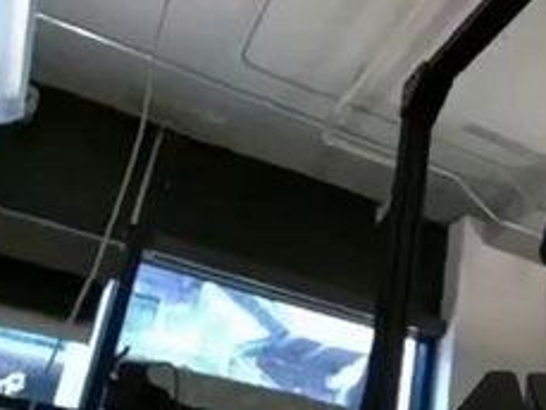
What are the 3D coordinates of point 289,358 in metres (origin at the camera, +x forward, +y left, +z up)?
(3.903, -0.090, -0.776)

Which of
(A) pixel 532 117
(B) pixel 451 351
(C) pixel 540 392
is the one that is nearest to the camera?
(C) pixel 540 392

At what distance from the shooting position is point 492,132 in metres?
3.48

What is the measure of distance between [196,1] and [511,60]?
1.30 m

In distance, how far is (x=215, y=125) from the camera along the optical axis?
397.9 centimetres

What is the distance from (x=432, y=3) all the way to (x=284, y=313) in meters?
1.75

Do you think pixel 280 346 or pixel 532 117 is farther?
pixel 280 346

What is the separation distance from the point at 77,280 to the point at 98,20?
1.18 metres

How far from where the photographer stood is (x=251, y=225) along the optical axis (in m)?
4.07

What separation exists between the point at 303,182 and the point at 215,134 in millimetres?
530

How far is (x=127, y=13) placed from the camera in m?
3.49

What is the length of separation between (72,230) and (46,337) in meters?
0.51

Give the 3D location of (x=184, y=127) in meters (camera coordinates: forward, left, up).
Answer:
(4.061, 0.413, 0.376)

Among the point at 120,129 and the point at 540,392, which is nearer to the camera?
the point at 540,392

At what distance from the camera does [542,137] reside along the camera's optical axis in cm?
341.8

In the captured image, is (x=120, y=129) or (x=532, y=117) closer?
(x=532, y=117)

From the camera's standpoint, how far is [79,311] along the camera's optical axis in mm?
3773

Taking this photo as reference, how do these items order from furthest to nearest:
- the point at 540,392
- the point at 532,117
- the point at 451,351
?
the point at 451,351
the point at 532,117
the point at 540,392

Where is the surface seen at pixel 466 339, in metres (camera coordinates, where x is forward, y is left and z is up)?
(3.887, -1.002, -0.699)

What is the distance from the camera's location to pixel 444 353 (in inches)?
152.32

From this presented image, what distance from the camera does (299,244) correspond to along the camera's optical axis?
4089 millimetres

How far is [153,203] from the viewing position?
3.99 m

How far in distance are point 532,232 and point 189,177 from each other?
5.998 feet
